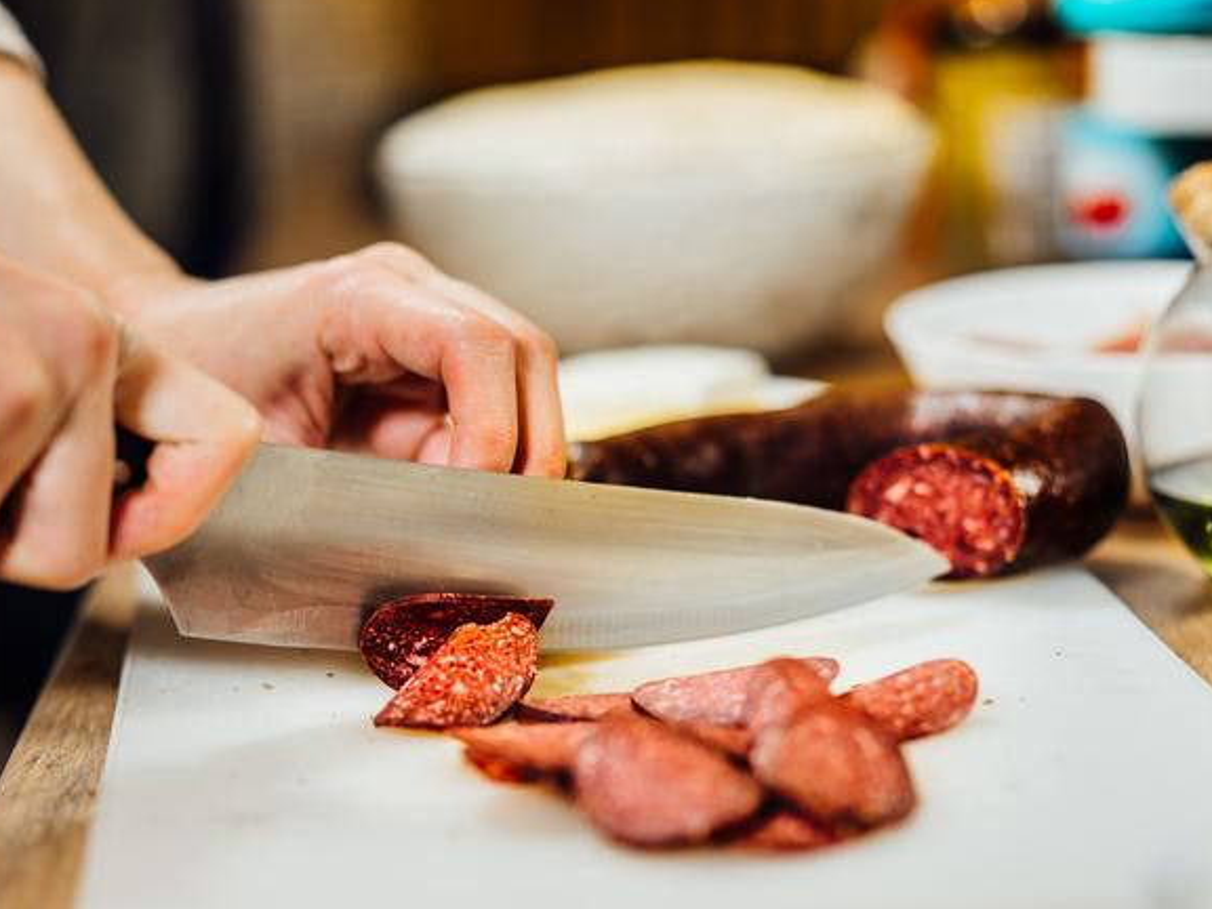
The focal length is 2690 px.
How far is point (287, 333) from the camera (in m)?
0.782
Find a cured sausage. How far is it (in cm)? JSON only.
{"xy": [903, 468], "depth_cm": 76.8}
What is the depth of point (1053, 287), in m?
0.961
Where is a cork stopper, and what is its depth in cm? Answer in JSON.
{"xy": [1210, 207], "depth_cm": 76.5}
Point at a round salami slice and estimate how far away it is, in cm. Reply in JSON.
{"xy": [712, 695], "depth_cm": 67.7}
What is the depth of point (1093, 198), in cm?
102.9
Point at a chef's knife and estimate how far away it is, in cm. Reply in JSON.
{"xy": [512, 548], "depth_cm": 71.2}
